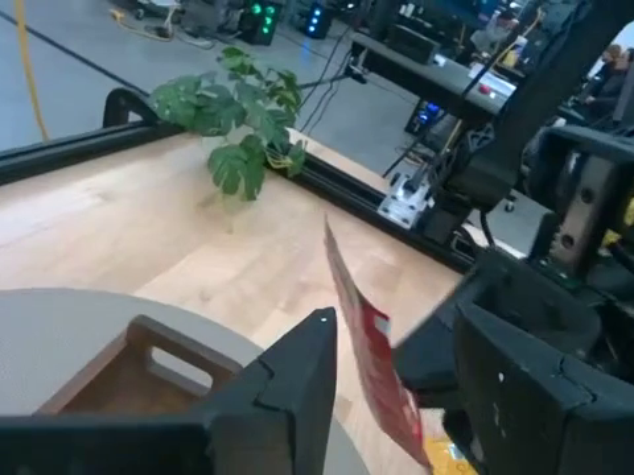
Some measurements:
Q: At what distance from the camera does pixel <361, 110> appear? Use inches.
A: 154.1 inches
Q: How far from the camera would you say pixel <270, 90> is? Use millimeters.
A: 508 millimeters
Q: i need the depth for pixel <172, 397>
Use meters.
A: 0.262 meters
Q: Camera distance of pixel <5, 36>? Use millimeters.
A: 2612 millimeters
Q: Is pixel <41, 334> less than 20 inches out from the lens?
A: yep
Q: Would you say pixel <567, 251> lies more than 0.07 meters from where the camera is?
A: yep
